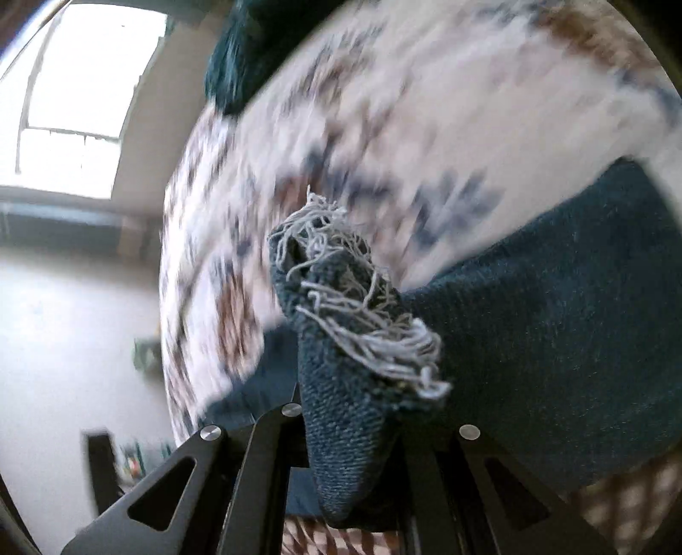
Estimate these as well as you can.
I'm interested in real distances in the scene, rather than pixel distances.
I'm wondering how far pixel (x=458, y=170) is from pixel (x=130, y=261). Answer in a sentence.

They're about 2.55 m apart.

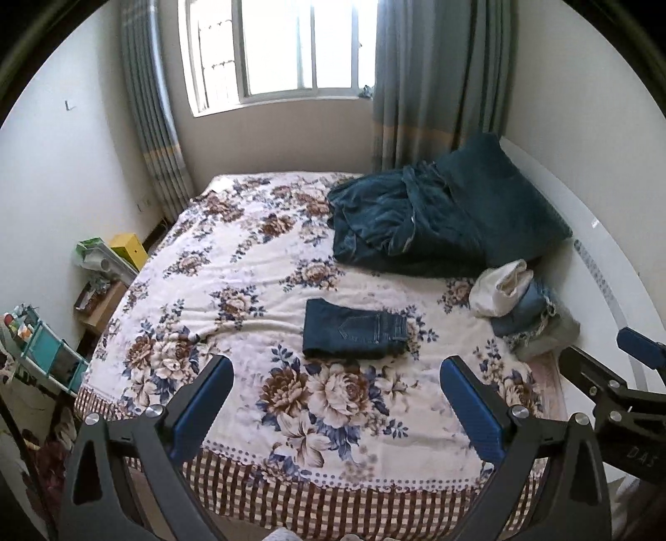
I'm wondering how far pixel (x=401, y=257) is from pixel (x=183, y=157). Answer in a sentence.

They're about 2.05 m apart.

